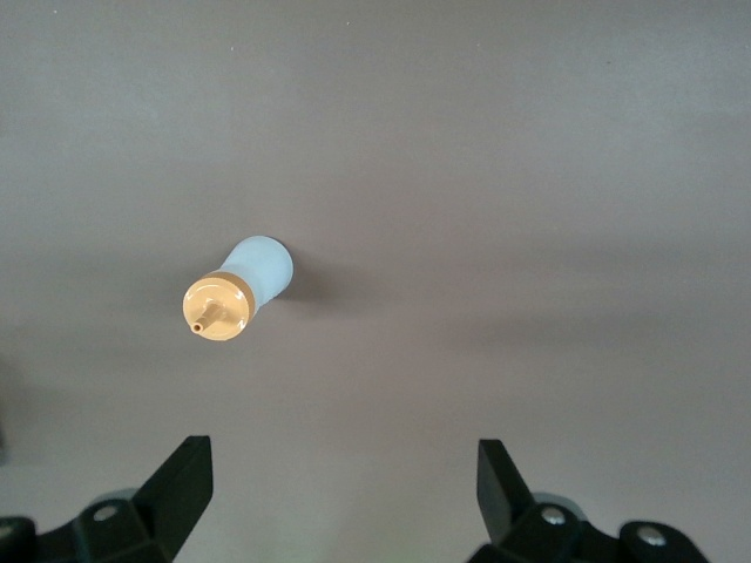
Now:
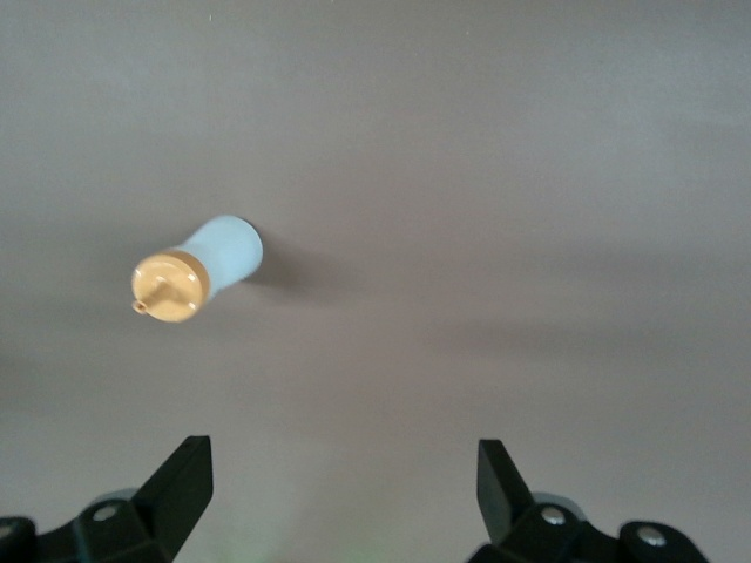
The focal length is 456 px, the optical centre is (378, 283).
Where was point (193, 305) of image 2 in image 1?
[241, 323]
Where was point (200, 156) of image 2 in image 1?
[228, 181]
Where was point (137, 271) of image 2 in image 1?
[187, 294]
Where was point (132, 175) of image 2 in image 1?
[163, 203]
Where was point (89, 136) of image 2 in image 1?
[122, 169]
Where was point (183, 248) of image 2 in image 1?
[225, 269]
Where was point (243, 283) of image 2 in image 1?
[276, 300]
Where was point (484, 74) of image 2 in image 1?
[496, 83]
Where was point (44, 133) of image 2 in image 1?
[78, 170]
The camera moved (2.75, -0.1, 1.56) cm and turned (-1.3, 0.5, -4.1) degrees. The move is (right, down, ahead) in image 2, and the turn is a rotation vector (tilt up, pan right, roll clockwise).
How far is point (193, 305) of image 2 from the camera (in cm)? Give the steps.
Match in image 1: (241, 323)
Lens distortion: small
Without the rotation = (241, 323) rotated by (1.3, -0.5, 4.1) degrees = (235, 303)
Shift in x = 235 - 193 = 42 px
Pixels from centre = 235 - 378 = -143 px
Depth = (focal length × move right - pixels from centre × move ahead) / shift = (456 × 2.75 - (-143) × 1.56) / 42 = (1254 - (-223.08)) / 42 = 1477.08 / 42 = 35.2 cm
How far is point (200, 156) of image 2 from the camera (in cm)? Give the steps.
Match in image 1: (228, 181)
Lens distortion: small
Without the rotation = (228, 181) rotated by (1.3, -0.5, 4.1) degrees = (231, 159)
Shift in x = 231 - 200 = 31 px
Pixels from centre = 231 - 378 = -147 px
Depth = (focal length × move right - pixels from centre × move ahead) / shift = (456 × 2.75 - (-147) × 1.56) / 31 = (1254 - (-229.32)) / 31 = 1483.32 / 31 = 47.8 cm
